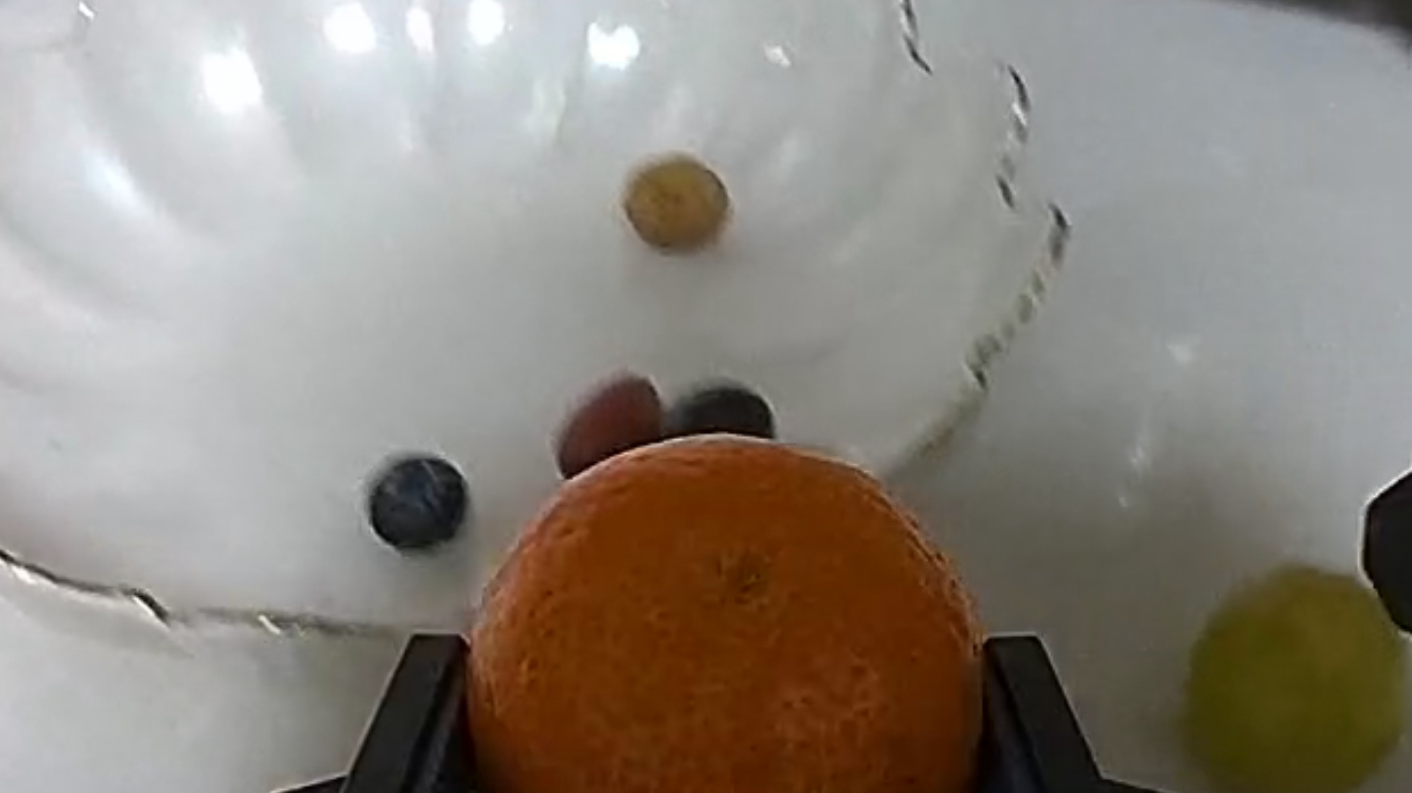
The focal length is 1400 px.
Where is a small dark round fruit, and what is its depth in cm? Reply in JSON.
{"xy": [414, 498], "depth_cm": 29.3}
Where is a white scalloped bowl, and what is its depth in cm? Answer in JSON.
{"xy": [276, 232], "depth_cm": 38.4}
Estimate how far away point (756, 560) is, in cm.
10.6
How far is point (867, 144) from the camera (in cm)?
37.0
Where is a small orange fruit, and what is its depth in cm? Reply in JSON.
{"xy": [717, 653], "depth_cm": 10.1}
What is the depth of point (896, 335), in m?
0.323
